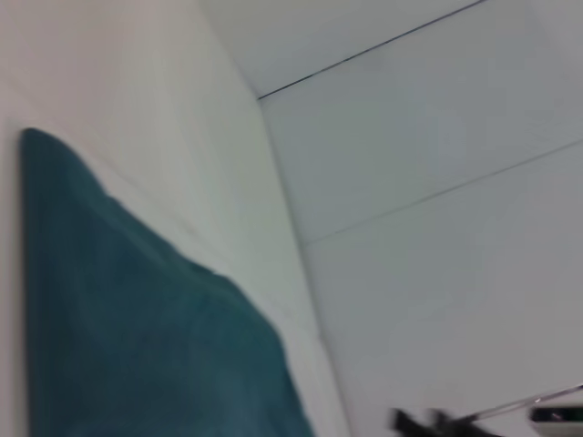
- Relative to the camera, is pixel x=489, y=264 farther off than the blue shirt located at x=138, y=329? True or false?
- True.
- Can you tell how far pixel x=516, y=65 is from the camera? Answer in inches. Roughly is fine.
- 40 inches.
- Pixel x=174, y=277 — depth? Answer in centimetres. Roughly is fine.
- 49 centimetres.
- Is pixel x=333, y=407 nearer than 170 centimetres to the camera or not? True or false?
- True.
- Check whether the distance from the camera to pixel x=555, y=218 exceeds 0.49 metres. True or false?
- True.
